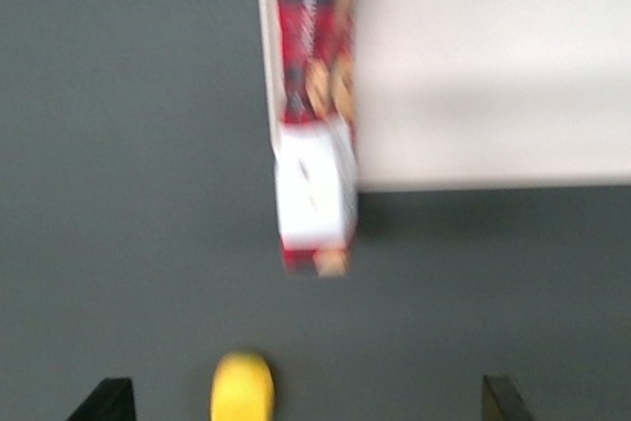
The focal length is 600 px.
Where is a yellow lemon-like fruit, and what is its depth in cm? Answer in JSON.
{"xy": [243, 404], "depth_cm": 48.9}
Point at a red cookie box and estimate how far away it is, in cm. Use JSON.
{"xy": [317, 72], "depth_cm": 37.3}
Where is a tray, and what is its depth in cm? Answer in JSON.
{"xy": [590, 13], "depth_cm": 41.8}
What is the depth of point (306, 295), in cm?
49.6
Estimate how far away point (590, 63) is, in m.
0.43
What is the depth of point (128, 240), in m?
0.49
